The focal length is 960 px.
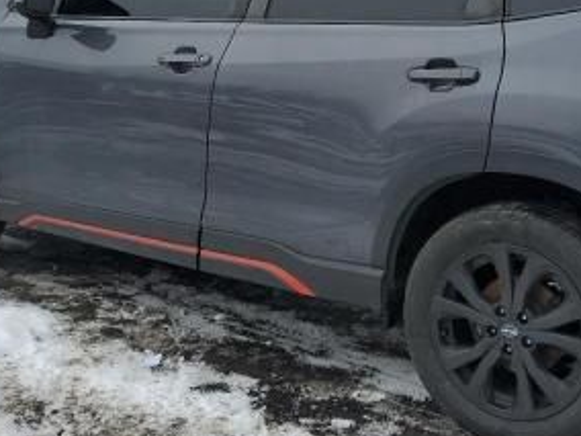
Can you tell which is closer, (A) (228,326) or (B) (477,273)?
(B) (477,273)

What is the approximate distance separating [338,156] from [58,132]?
1.33m

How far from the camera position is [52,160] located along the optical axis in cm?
399

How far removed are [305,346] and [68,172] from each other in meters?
1.18

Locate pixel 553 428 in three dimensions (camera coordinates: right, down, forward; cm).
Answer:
(81, 65, 294)

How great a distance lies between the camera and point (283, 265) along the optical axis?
3.41 metres

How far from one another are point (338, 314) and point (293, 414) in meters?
0.90

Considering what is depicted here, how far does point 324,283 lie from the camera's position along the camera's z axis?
3.34m

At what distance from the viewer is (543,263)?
2840 millimetres

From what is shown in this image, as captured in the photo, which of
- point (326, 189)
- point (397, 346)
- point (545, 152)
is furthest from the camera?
point (397, 346)

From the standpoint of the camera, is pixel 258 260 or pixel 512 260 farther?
pixel 258 260

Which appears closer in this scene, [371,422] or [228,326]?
[371,422]

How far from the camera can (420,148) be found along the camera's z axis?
9.71ft

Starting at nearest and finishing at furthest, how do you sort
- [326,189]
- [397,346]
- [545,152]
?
[545,152]
[326,189]
[397,346]

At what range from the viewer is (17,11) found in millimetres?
4082

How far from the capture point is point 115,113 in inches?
146

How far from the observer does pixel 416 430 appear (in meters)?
3.18

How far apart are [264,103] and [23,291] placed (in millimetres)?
1603

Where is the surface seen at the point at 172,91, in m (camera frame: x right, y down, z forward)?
(-0.43, -0.47, 3.54)

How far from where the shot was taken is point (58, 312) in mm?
4085

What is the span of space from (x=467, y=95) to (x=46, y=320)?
6.68ft

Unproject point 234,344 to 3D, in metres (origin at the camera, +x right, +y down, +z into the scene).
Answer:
(-0.21, 0.48, 3.79)

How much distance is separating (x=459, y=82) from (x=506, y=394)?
1.01 metres
